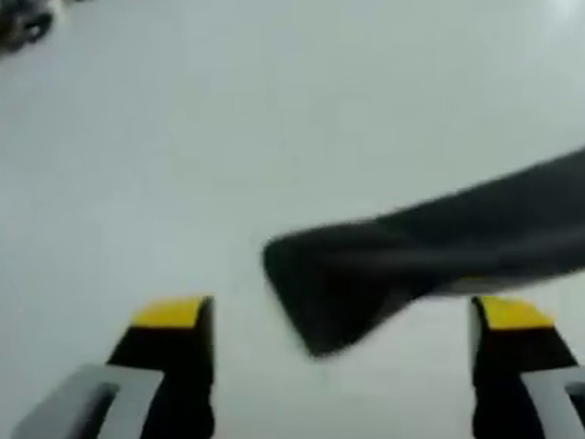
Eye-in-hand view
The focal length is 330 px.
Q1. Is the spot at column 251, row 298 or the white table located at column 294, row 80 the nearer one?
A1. The spot at column 251, row 298

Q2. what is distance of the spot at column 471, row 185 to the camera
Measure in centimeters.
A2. 22.6 cm

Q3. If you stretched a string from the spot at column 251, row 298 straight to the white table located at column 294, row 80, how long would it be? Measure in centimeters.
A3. 23.2 cm

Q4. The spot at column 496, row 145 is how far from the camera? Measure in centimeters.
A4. 24.2 cm

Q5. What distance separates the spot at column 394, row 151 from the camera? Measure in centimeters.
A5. 25.6 cm

